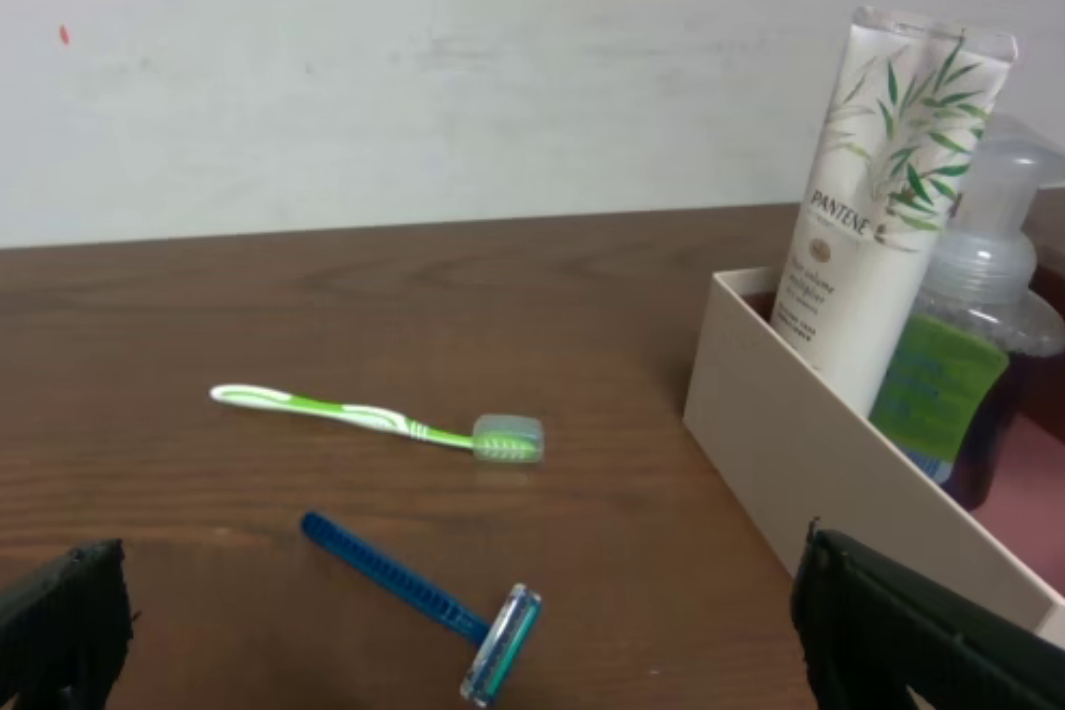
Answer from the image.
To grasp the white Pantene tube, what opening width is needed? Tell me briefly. About 5.1cm.
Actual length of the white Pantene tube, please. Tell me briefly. About 12.7cm, I think.
